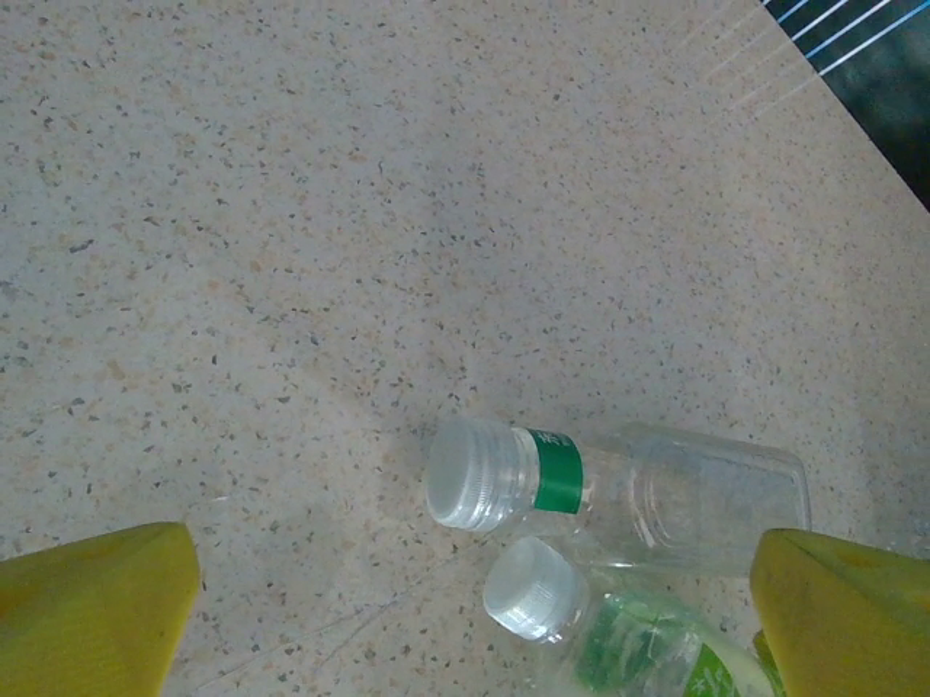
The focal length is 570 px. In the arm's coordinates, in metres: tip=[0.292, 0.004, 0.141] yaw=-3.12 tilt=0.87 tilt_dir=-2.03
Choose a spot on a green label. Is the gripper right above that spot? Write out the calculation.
Green label: pixel (560, 461)
Going straight down, the gripper lands at: (301, 527)
Error right in the picture ≈ 0.080 m
Error up in the picture ≈ 0.023 m
Picture right, in the arm's axes = (cos(yaw), sin(yaw)) = (cos(-3.12), sin(-3.12)) = (-1.000, -0.022)
Picture up, in the arm's axes = (-sin(yaw), cos(yaw)) = (0.022, -1.000)
Move = error right × picture right + error up × picture up = 0.080 × (-1.000, -0.022) + 0.023 × (0.022, -1.000) = (-0.079, -0.025) m
Target = tip + move = (0.292, 0.004) + (-0.079, -0.025) = (0.213, -0.021) m
Distance to move = √((-0.079)² + (-0.025)²) = 0.083 m
Lined up (within 0.02 m)? 0.083 ≥ 0.02, so no
